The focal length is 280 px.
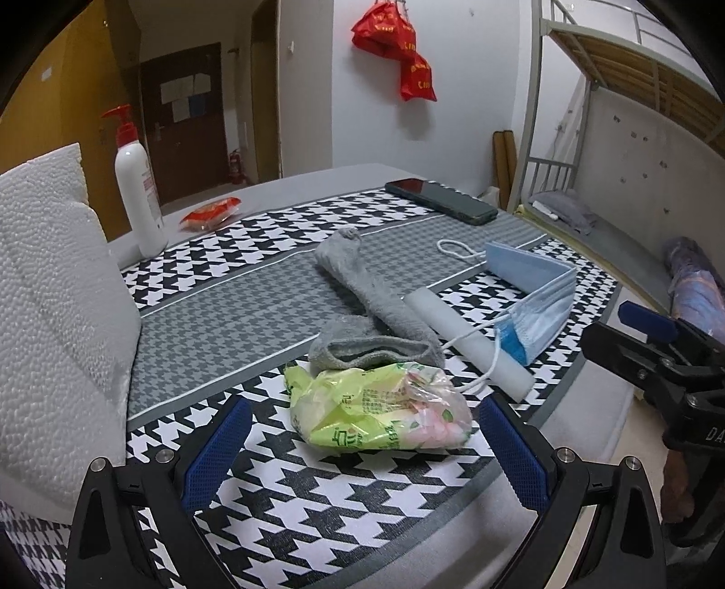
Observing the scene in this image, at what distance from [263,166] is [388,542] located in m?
2.885

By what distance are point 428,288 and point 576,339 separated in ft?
0.445

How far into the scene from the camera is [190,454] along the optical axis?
6.5cm

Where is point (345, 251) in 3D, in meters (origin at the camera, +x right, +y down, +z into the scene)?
(-0.014, -0.048, 0.207)

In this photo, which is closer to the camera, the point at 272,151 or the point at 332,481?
the point at 332,481

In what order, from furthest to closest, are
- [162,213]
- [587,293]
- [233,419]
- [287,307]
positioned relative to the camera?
[162,213] → [587,293] → [287,307] → [233,419]

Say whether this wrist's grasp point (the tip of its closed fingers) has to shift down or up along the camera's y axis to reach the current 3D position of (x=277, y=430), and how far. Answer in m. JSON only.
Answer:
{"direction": "down", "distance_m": 0.025}

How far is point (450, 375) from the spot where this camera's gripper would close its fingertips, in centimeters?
5.9

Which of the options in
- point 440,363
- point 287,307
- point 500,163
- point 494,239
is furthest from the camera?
point 500,163

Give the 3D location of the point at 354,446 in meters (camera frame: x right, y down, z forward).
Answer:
(-0.004, 0.052, 0.103)

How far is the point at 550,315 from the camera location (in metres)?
0.168

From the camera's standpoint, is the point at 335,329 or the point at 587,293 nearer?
the point at 335,329

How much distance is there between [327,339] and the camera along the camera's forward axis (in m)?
0.152

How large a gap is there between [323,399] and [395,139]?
1.561 metres

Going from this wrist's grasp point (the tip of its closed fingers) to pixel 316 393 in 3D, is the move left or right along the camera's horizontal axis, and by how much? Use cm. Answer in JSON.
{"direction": "left", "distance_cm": 2.0}

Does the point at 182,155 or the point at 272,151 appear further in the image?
the point at 182,155

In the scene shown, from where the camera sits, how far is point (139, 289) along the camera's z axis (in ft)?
0.720

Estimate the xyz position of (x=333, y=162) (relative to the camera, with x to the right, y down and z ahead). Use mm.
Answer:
(-153, -748, 1217)

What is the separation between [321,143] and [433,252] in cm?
129.3

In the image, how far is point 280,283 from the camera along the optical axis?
22.4cm

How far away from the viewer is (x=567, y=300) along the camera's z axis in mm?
175

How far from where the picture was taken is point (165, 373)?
0.498 feet

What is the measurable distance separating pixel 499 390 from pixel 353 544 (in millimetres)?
118

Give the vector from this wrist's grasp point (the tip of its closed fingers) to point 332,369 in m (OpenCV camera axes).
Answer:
(-0.016, -0.007, 0.010)

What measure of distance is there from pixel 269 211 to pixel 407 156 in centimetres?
137.4

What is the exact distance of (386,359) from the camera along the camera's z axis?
5.58 inches

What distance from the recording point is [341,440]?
103 mm
